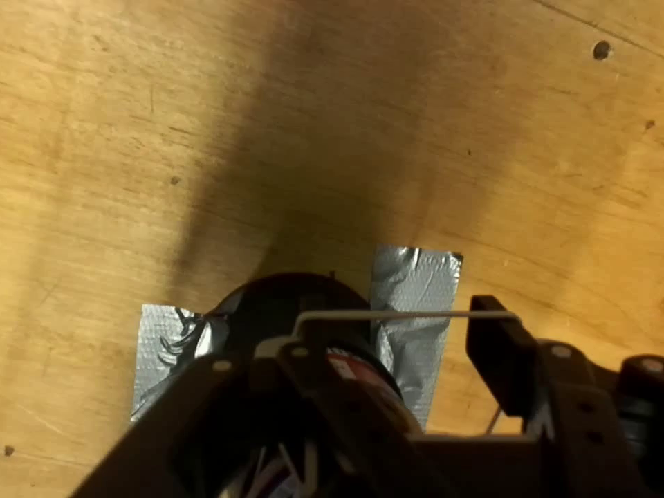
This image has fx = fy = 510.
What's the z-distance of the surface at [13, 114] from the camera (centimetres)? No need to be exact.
22

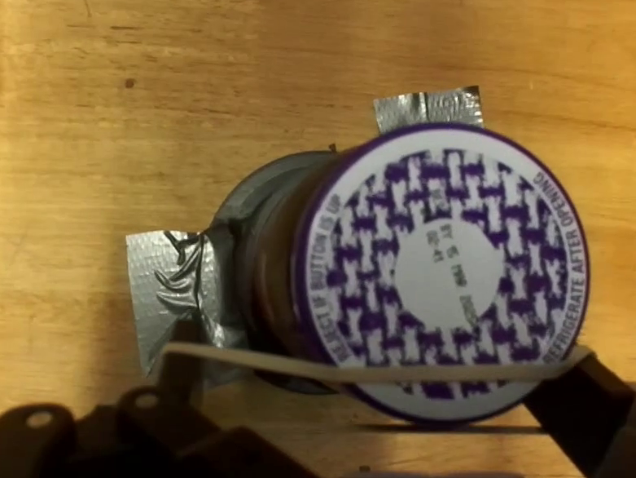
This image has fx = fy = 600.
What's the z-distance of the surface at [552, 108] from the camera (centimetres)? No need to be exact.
29

